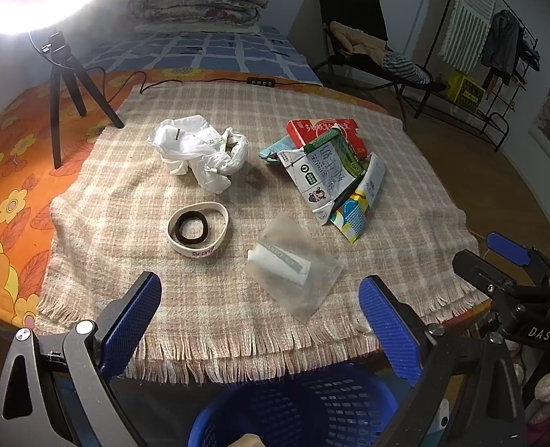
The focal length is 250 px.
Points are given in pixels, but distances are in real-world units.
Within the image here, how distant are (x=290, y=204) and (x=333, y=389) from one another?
0.292 meters

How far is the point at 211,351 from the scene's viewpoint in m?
0.186

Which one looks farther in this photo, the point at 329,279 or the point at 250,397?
the point at 250,397

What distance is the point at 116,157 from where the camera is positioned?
0.282 m

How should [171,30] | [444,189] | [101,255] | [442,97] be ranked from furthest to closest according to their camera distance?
1. [442,97]
2. [171,30]
3. [444,189]
4. [101,255]

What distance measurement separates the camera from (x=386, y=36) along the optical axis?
1.204 metres

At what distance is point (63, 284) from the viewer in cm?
17.6

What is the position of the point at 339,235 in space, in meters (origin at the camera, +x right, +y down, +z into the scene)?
(0.075, 0.015, 0.286)

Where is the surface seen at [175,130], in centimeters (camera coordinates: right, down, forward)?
(-10.8, -10.2, 24.5)

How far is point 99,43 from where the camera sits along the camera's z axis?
716 mm

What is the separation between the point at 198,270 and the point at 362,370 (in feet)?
0.720

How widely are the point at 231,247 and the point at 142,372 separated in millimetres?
150

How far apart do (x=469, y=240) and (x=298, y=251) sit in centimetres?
34.0

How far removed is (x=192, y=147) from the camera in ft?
0.818

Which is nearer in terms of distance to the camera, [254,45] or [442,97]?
[254,45]

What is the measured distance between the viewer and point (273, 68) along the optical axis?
662 millimetres

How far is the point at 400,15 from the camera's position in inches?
48.93

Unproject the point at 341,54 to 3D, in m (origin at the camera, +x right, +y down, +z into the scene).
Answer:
(0.330, -0.791, 0.954)

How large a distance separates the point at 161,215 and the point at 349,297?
0.217 m

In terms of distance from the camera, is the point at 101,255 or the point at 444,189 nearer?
the point at 101,255

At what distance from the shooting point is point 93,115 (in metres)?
0.342

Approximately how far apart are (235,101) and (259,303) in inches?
14.54

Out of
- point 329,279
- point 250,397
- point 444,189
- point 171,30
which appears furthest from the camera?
point 171,30
